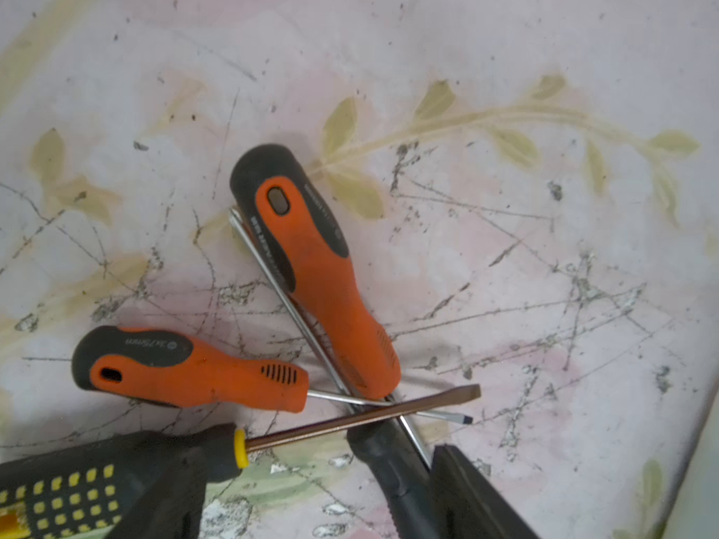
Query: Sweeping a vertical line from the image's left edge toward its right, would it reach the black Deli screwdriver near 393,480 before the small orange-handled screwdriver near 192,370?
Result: No
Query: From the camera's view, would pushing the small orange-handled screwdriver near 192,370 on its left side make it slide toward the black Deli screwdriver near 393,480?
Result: Yes
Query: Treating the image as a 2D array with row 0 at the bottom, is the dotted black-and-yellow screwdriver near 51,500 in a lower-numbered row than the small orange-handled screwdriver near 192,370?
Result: Yes
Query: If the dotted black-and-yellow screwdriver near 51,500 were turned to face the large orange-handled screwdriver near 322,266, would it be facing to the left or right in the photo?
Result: Right
